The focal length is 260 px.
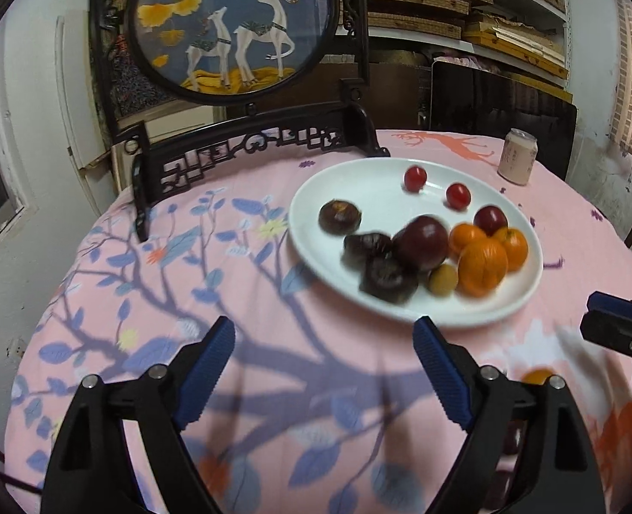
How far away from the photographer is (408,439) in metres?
0.12

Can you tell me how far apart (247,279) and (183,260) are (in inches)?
3.19

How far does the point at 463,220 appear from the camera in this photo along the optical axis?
0.27 m

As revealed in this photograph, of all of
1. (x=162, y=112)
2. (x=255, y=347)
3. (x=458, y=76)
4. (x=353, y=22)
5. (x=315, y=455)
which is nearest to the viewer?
(x=315, y=455)

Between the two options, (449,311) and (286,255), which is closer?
(449,311)

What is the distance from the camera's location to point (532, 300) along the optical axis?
18.2cm

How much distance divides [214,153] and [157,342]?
10.64 inches

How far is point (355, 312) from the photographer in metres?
0.19

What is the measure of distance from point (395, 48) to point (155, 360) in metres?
1.30

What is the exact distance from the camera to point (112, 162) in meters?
0.97

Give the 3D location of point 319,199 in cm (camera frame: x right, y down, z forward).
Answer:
(0.4, -6.0, 27.5)

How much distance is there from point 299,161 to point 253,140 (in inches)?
3.25

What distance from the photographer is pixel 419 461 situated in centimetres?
11.1

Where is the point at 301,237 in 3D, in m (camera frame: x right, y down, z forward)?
(-0.012, -0.016, 0.213)

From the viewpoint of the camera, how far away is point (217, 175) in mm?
379

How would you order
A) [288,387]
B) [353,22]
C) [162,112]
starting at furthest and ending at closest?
[162,112] > [353,22] > [288,387]

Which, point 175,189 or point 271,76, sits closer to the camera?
point 271,76

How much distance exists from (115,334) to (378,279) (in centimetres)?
23.3

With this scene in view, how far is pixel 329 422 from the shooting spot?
0.14 meters

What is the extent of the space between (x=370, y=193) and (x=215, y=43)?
0.934ft

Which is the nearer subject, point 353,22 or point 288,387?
point 288,387

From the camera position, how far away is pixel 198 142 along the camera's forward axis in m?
0.32

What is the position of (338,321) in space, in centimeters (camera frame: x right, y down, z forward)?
(1.6, 4.7, 18.9)
